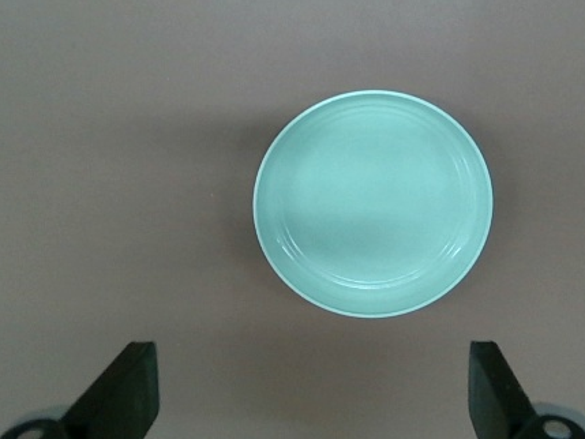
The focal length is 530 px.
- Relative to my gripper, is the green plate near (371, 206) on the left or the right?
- For the green plate near (371, 206), it's right.
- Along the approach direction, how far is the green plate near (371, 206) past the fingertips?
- The green plate near (371, 206) is 296 millimeters ahead.
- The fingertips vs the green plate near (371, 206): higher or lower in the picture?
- The fingertips are lower in the picture.
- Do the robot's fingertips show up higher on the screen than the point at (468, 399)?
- Yes.
